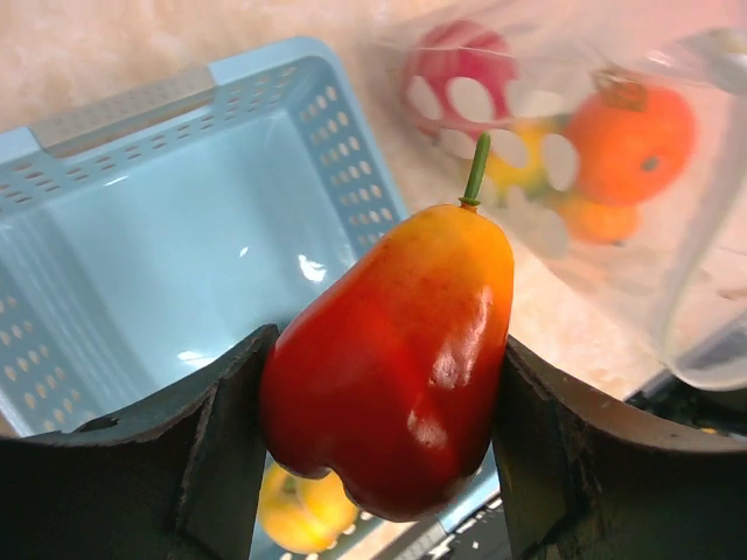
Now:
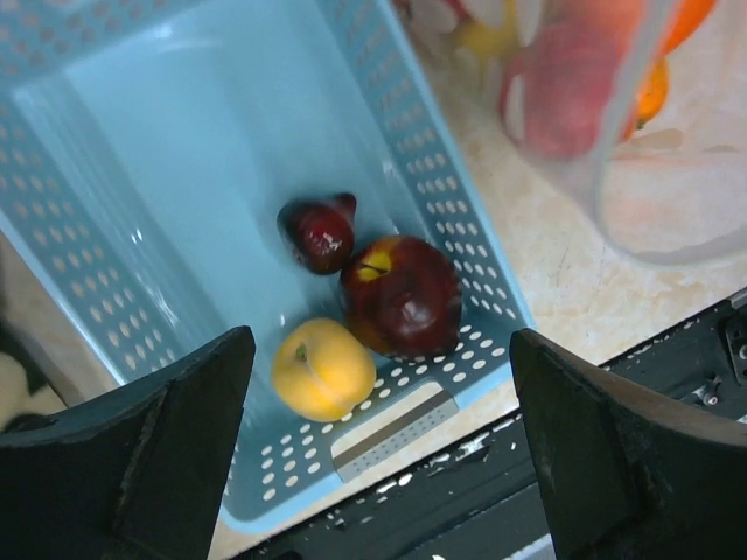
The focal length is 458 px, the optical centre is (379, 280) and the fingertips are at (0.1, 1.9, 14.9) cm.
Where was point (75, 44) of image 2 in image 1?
[66, 185]
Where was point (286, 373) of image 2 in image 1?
[275, 509]
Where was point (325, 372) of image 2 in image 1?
[315, 503]
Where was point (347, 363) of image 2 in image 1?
[336, 495]
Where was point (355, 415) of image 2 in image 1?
[340, 543]
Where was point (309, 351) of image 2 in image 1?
[299, 484]
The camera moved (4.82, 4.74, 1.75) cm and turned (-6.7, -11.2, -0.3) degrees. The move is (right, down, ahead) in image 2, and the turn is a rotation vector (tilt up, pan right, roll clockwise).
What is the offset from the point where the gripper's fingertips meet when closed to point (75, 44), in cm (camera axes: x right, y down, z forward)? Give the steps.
In image 1: (66, 185)
Lens distortion: small
Without the rotation = (66, 185) rotated by (6.7, 11.2, 0.3) degrees = (177, 139)
Disparity in x = 177 - 75 = 102 px
Pixels from centre = 177 - 379 = -202 px
Depth = (focal length * move right - pixels from centre * move ahead) / disparity = (458 * 4.82 - (-202) * 1.75) / 102 = (2207.56 - (-353.5)) / 102 = 2561.06 / 102 = 25.1 cm
Right of the camera: about -16.9 cm
Down from the camera: about -13.1 cm
From the fingertips = (right, down, depth) - fingertips = (-16.9, -13.1, 25.1) - (0.1, 1.9, 14.9) = (-17.0, -15.0, 10.2) cm
If I closed now, would that point be between the fingertips? no
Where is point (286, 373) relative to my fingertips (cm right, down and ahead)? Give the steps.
In image 1: (275, 509)
Lens distortion: small
Without the rotation = (275, 509) rotated by (6.7, 11.2, 0.3) degrees = (368, 441)
Disparity in x = 368 - 286 = 82 px
Pixels from centre = 368 - 379 = -11 px
Depth = (focal length * move right - pixels from centre * move ahead) / disparity = (458 * 4.82 - (-11) * 1.75) / 82 = (2207.56 - (-19.25)) / 82 = 2226.81 / 82 = 27.2 cm
Right of the camera = (x - centre x) * depth / focal length = (286 - 379) * 27.2 / 458 = -5.5 cm
Down from the camera = (y - centre y) * depth / focal length = (373 - 280) * 27.2 / 458 = 5.5 cm
From the fingertips = (right, down, depth) - fingertips = (-5.5, 5.5, 27.2) - (0.1, 1.9, 14.9) = (-5.6, 3.6, 12.3) cm
If I closed now, would that point be between the fingertips? no
